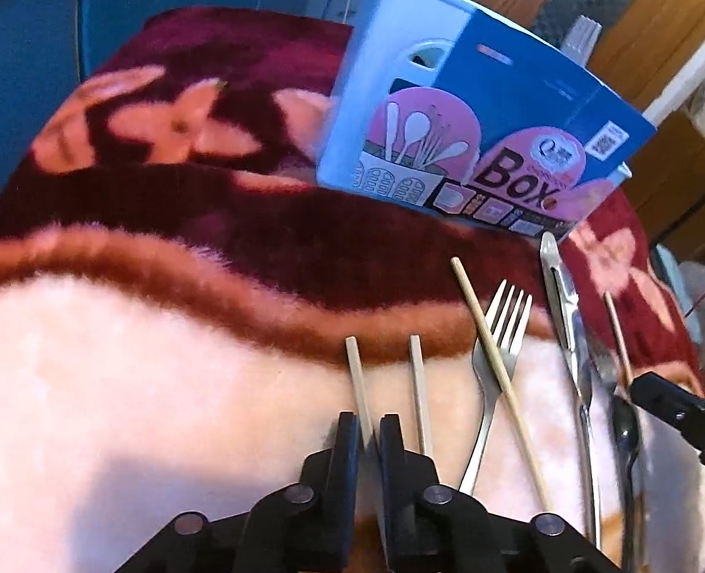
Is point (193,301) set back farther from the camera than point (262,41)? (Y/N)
N
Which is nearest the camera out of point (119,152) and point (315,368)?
point (315,368)
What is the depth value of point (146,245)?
about 5.2 inches
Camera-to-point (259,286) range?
about 5.4 inches
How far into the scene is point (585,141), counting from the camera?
about 5.6 inches
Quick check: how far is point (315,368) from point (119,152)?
about 6.9 inches
